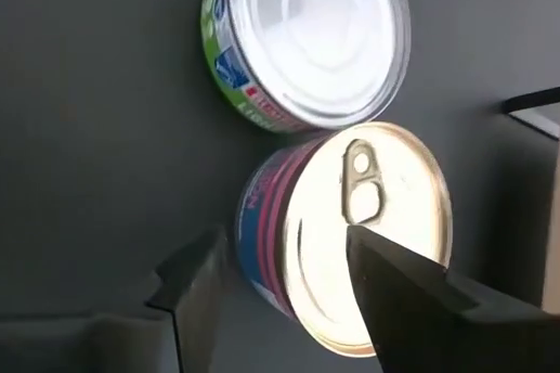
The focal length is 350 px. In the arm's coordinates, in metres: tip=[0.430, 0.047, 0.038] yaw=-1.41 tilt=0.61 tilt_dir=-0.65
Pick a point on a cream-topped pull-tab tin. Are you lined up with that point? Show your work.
Cream-topped pull-tab tin: at (327, 234)
Where the gripper would land if it went straight down: (287, 239)
Offset right in the image ≈ 0.014 m
Offset up in the image ≈ 0.001 m
Image right, in the arm's axes = (cos(yaw), sin(yaw)) = (cos(-1.41), sin(-1.41)) = (0.160, -0.987)
Image up, in the arm's axes = (-sin(yaw), cos(yaw)) = (0.987, 0.160)
Move = offset right · image right + offset up · image up = 0.014 · (0.160, -0.987) + 0.001 · (0.987, 0.160) = (0.003, -0.014) m
Goal = tip + move = (0.430, 0.047) + (0.003, -0.014) = (0.433, 0.033) m
Distance to move = √(0.003² + (-0.014)²) = 0.014 m
Lined up (within 0.02 m)? 0.014 < 0.02, so yes
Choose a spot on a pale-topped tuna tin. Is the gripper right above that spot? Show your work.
Pale-topped tuna tin: at (310, 42)
Where the gripper would land if it went straight down: (287, 239)
Offset right in the image ≈ 0.013 m
Offset up in the image ≈ 0.067 m
Image right, in the arm's axes = (cos(yaw), sin(yaw)) = (cos(-1.41), sin(-1.41)) = (0.160, -0.987)
Image up, in the arm's axes = (-sin(yaw), cos(yaw)) = (0.987, 0.160)
Move = offset right · image right + offset up · image up = 0.013 · (0.160, -0.987) + 0.067 · (0.987, 0.160) = (0.068, -0.002) m
Goal = tip + move = (0.430, 0.047) + (0.068, -0.002) = (0.498, 0.045) m
Distance to move = √(0.068² + (-0.002)²) = 0.068 m
Lined up (within 0.02 m)? 0.068 ≥ 0.02, so no
